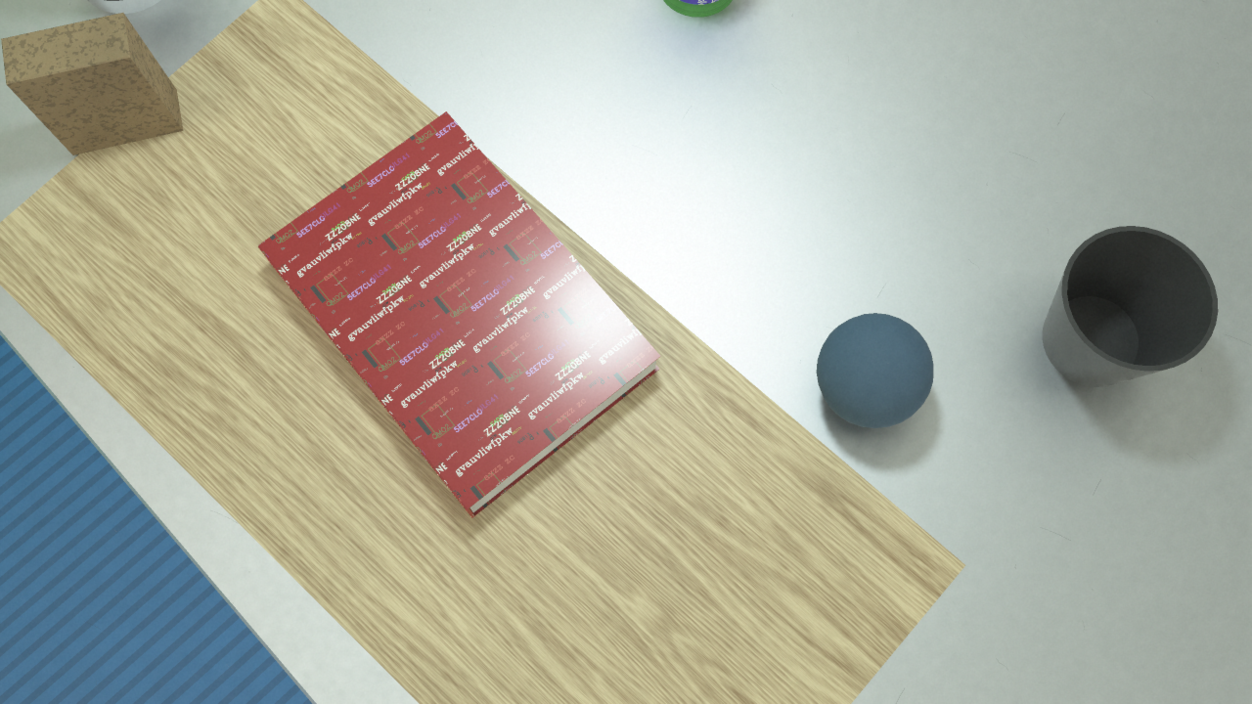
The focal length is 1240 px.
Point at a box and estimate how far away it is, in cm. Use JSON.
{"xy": [92, 83], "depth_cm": 73.1}
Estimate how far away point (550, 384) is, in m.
0.721
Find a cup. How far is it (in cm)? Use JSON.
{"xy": [1129, 307], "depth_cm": 75.2}
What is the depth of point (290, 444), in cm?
73.8
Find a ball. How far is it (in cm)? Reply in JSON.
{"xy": [874, 371], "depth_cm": 68.3}
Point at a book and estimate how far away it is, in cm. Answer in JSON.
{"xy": [461, 311], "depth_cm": 73.5}
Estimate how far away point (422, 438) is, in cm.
71.1
